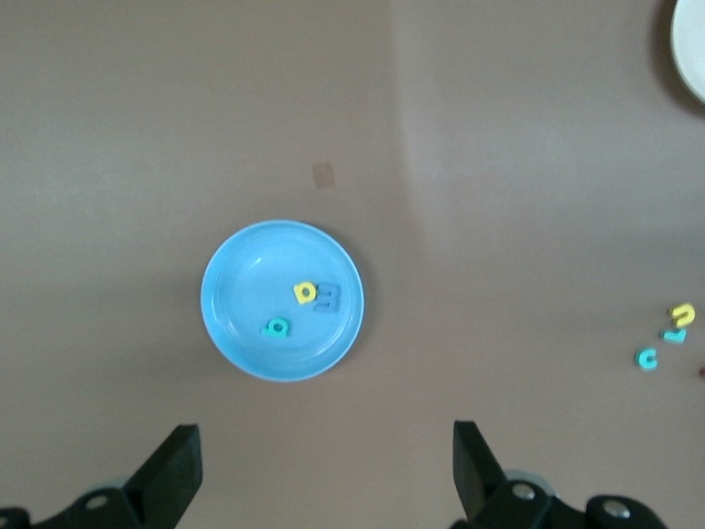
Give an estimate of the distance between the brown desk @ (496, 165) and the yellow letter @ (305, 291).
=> 276mm
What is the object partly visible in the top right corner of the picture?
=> It is a white, rounded object that looks like a plate.
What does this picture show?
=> It shows a plain greyish-brown surface with a blue plate holding a few colourful plastic letters, more letters off to the right, part of a white round object in a corner, and two black gripper fingers at the bottom.
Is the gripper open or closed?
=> The gripper is open.
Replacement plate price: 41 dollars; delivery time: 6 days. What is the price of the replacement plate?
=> The replacement plate costs 41 dollars.
